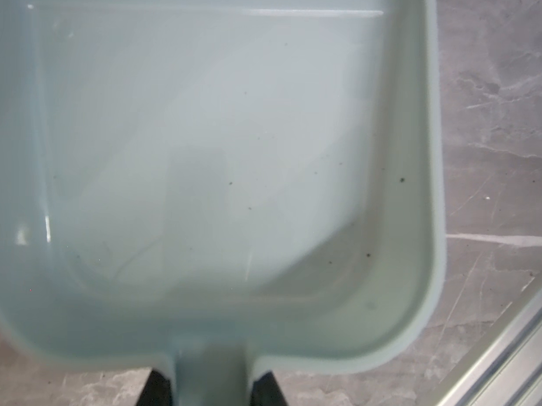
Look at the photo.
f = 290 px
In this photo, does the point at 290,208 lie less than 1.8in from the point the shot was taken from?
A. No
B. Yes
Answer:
A
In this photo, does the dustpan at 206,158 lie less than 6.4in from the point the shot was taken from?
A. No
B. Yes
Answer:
B
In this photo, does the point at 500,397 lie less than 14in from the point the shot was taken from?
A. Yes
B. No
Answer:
A
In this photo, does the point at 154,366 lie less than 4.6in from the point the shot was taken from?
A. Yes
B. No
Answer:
A
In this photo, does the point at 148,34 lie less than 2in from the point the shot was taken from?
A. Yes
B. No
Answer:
B
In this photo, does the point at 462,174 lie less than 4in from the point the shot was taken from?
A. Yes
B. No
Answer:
B
